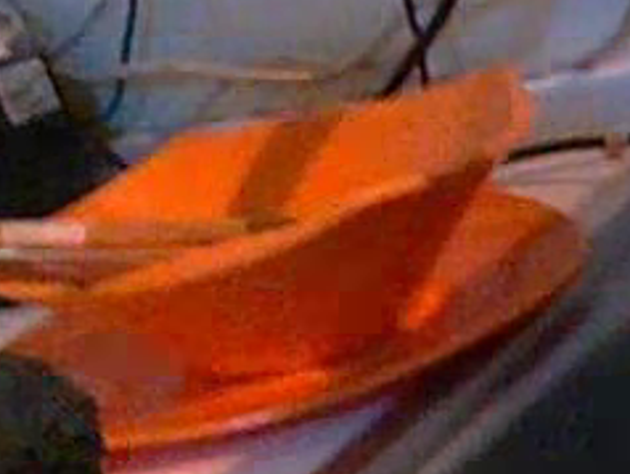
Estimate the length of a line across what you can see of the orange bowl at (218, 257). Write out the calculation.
Real size ≈ 12.6 cm
Opposite edges: (38, 296), (468, 204)
Size in pixels = √((468 - 38)² + (296 - 204)²) = 440 px
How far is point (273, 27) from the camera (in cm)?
56.4
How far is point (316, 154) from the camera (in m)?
0.429
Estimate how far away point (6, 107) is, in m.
0.645
